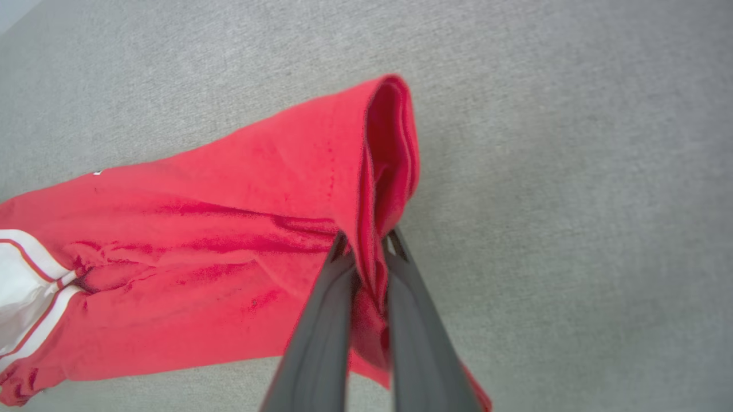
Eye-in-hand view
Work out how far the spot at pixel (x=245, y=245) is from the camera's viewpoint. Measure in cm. It's 16.5 cm away.
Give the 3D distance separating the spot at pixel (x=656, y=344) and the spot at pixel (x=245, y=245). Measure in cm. That's roughly 21.6 cm.
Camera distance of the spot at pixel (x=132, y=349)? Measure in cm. Estimated at 19.5 cm.
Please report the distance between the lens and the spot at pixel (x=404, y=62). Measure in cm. It's roughly 15.9 cm from the lens.
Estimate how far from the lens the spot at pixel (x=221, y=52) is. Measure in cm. Maybe 19.2 cm.
